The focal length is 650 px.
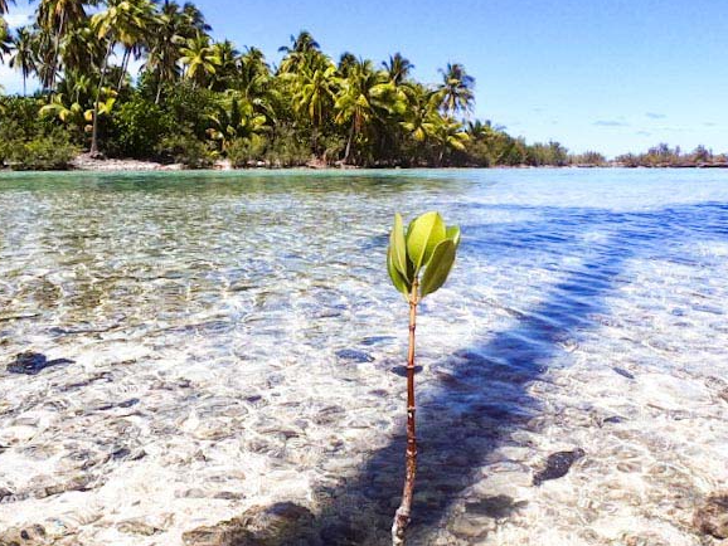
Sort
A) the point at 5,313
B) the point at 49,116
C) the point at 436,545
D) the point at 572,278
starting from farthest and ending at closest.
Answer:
the point at 49,116 → the point at 572,278 → the point at 5,313 → the point at 436,545

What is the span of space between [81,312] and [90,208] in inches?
563

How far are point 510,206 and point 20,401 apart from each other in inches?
809

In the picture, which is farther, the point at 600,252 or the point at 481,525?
the point at 600,252

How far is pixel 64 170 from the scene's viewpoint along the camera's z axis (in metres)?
53.0

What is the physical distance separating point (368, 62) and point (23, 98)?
33185mm

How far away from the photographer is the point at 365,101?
63.8 meters

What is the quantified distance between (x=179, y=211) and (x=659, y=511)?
17.1m

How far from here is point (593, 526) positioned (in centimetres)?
268

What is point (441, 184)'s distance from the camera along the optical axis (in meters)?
40.3

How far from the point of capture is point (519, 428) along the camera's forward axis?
3.72 metres

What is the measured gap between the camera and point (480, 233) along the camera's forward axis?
14.2 m

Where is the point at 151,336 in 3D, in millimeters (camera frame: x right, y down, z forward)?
(-1789, 524, 5528)

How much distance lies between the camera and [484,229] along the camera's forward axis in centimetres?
1512

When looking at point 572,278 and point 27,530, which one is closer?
point 27,530

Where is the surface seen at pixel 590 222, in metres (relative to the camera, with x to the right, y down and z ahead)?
(6.17, -1.42, 17.46)

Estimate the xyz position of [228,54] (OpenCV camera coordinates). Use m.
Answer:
(-15.20, -24.76, 72.15)

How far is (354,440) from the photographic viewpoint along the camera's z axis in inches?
141

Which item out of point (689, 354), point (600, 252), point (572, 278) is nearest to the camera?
point (689, 354)

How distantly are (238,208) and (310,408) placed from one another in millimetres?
16492

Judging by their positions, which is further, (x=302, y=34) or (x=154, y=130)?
(x=302, y=34)

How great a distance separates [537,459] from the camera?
3.29 meters

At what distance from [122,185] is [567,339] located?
104ft
